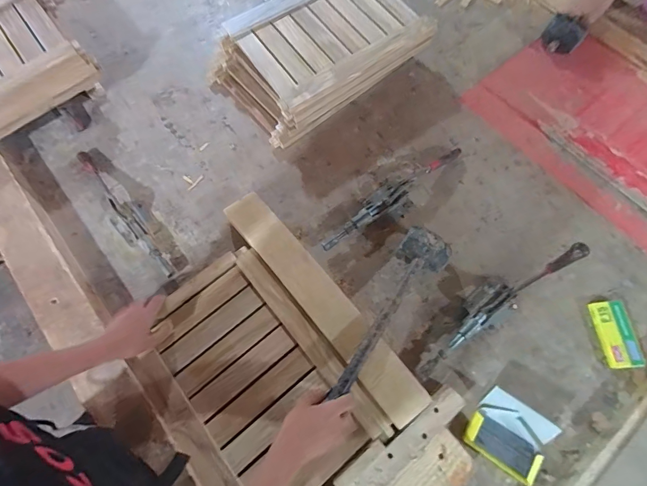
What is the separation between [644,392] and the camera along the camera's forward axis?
2.059 ft

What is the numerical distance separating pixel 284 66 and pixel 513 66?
60.6cm

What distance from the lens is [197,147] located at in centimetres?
85.3

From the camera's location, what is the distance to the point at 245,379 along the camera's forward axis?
647 millimetres

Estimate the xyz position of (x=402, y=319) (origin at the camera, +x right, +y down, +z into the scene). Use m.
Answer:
(0.157, 0.152, 0.699)

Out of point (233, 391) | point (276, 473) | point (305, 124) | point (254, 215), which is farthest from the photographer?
point (305, 124)

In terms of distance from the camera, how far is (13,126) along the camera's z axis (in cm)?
81.0

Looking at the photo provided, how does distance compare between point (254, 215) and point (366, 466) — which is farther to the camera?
point (254, 215)

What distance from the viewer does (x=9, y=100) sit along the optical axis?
2.509 ft

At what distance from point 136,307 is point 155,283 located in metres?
0.104

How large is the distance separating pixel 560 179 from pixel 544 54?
378mm

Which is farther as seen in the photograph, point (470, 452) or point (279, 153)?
point (279, 153)

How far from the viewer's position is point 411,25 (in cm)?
82.5

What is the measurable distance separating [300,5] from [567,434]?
108.2 cm

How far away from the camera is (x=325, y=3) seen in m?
0.880

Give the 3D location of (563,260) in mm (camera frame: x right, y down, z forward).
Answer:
(377, 27, 551)

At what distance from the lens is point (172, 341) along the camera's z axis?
2.207 ft

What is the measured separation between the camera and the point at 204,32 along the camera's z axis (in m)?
0.979

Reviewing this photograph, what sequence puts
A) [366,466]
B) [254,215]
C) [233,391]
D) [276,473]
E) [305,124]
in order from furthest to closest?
[305,124]
[254,215]
[233,391]
[366,466]
[276,473]

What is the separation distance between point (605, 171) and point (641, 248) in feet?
0.618

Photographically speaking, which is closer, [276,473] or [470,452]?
[276,473]

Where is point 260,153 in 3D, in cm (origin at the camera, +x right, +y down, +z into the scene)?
(-15.0, -21.2, 83.8)

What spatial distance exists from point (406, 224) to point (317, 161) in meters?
0.255
